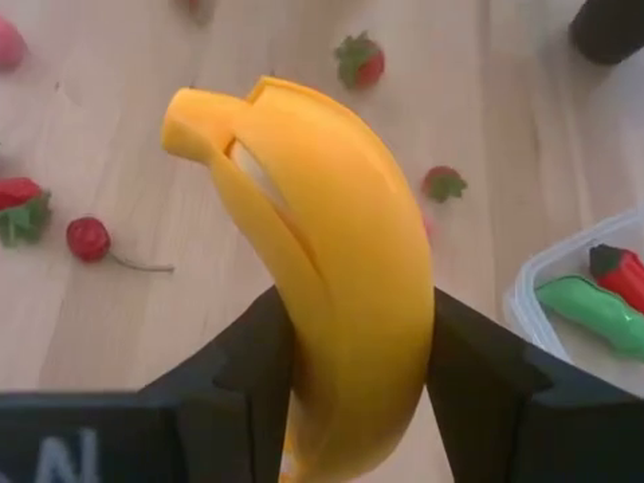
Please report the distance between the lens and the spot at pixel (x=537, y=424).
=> 6 cm
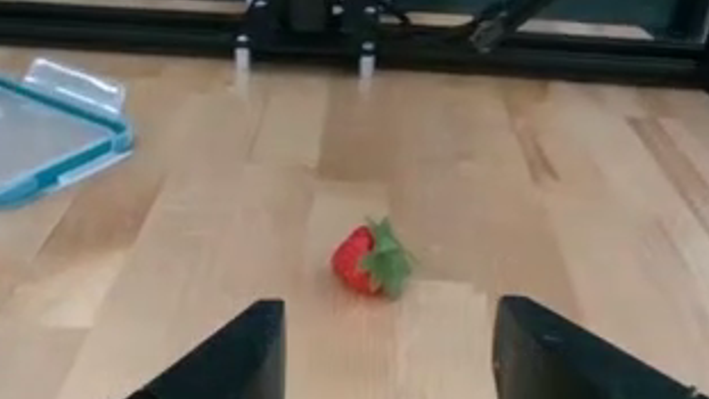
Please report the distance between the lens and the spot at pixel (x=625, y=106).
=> 62 cm
